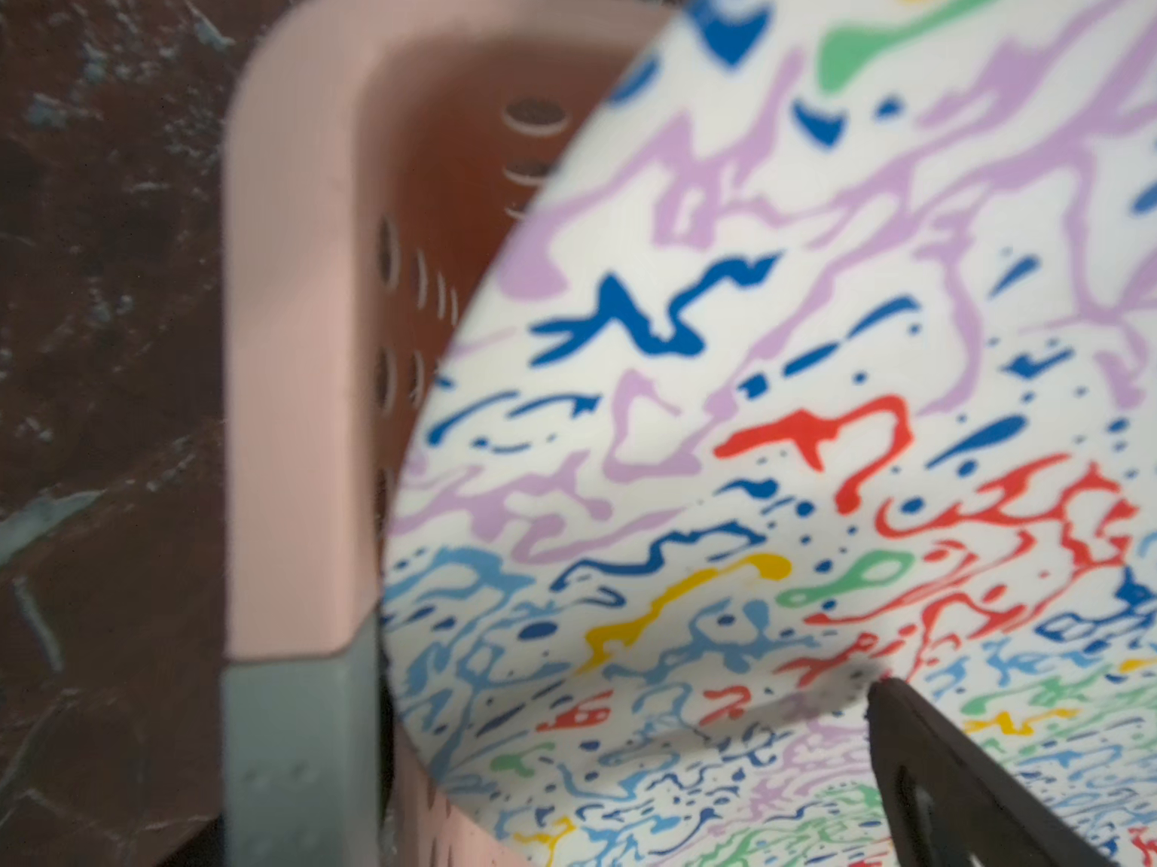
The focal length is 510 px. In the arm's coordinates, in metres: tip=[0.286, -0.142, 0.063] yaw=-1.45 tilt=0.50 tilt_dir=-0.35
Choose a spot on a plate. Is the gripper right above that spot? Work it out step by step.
Plate: pixel (897, 372)
Going straight down, the gripper lands at: (632, 699)
Offset right in the picture ≈ 0.019 m
Offset up in the picture ≈ 0.056 m
Picture right, in the arm's axes = (cos(yaw), sin(yaw)) = (cos(-1.45), sin(-1.45)) = (0.121, -0.993)
Picture up, in the arm's axes = (-sin(yaw), cos(yaw)) = (0.993, 0.121)
Move = offset right × picture right + offset up × picture up = 0.019 × (0.121, -0.993) + 0.056 × (0.993, 0.121) = (0.058, -0.012) m
New position = tip + move = (0.286, -0.142) + (0.058, -0.012) = (0.344, -0.154) m
Distance to move = √(0.058² + (-0.012)²) = 0.059 m
Lined up (within 0.02 m)? 0.059 ≥ 0.02, so no
